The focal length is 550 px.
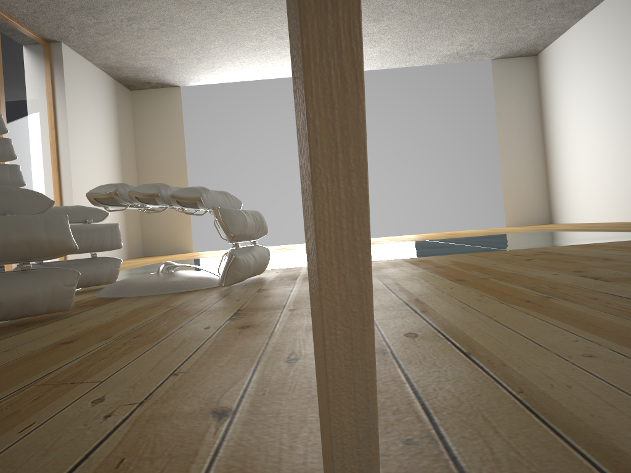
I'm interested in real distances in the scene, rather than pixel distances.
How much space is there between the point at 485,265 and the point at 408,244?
8.17 feet

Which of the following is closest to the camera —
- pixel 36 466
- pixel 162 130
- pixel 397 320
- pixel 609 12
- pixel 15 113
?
pixel 36 466

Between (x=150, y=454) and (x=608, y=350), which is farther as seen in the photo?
(x=608, y=350)

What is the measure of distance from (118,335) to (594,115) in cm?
658

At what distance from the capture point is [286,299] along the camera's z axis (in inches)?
61.3

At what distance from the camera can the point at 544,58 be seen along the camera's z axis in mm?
7675

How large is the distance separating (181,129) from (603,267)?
708cm

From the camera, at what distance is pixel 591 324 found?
2.96 ft

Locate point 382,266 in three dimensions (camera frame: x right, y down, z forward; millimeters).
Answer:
(304, 211, 2460)

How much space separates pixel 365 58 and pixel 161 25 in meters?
2.85

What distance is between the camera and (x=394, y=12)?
231 inches

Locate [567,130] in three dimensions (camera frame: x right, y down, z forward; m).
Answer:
(3.30, -1.17, 7.13)

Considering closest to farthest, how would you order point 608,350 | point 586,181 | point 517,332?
point 608,350, point 517,332, point 586,181

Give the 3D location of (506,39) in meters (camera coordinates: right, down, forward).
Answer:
(2.47, -2.34, 7.09)

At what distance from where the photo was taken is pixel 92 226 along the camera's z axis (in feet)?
8.07

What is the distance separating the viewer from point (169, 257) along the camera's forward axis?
6.71 metres

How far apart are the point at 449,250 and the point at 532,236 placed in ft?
4.67

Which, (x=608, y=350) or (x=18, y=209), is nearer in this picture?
(x=608, y=350)

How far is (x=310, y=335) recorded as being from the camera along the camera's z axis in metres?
1.00

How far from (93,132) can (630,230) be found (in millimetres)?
5723

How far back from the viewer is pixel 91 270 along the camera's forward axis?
244 centimetres

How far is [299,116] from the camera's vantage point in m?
0.31

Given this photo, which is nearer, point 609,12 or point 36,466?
point 36,466
